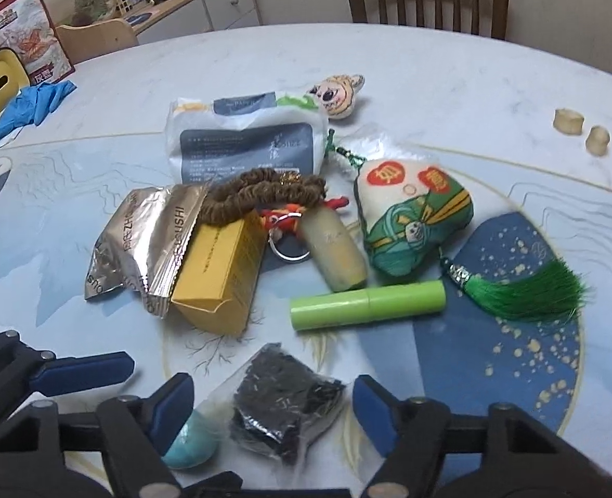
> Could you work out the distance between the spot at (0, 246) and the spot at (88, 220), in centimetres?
12.5 cm
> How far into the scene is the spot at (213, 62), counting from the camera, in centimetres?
48.6 cm
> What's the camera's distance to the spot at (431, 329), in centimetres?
19.7 cm
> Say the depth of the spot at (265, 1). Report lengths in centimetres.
110.7 cm
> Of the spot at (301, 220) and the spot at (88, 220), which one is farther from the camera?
the spot at (88, 220)
